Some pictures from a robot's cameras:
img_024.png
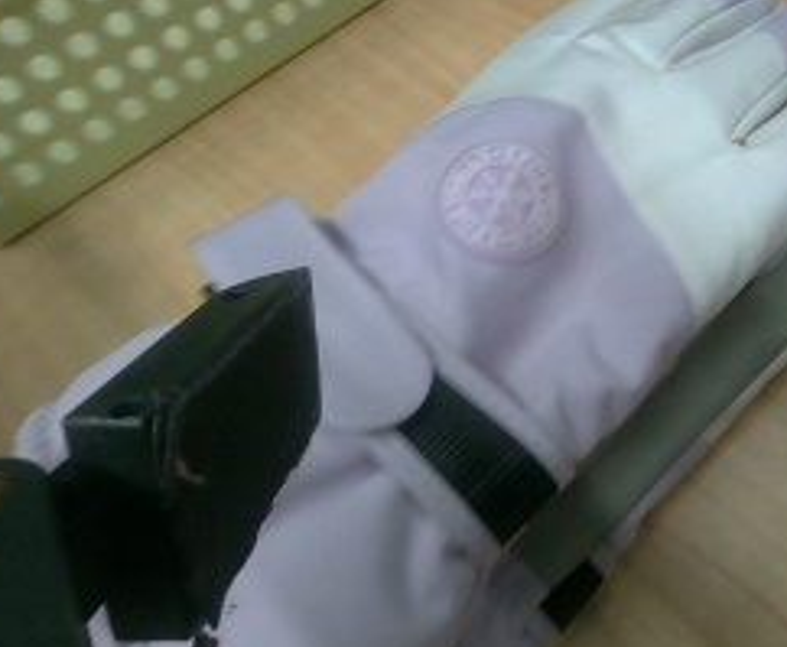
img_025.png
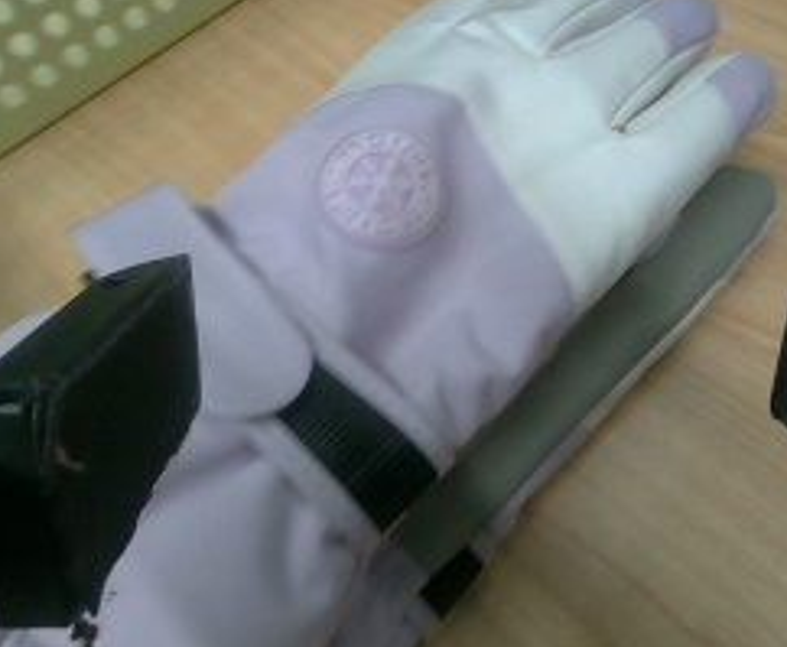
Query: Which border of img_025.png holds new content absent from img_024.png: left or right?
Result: right
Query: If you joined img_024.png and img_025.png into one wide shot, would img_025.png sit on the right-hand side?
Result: yes
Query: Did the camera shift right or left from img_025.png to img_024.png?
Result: left
